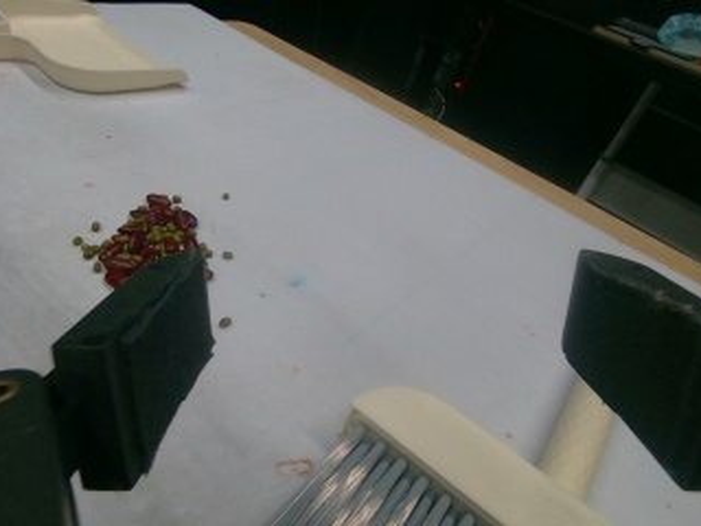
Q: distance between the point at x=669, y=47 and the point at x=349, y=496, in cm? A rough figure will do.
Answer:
129 centimetres
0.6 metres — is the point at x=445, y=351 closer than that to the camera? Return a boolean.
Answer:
true
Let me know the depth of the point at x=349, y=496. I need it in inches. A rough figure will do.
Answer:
7 inches
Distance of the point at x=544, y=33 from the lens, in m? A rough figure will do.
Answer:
1.06 metres
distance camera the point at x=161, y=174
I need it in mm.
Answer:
308 millimetres
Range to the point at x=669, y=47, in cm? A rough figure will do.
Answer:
107 centimetres
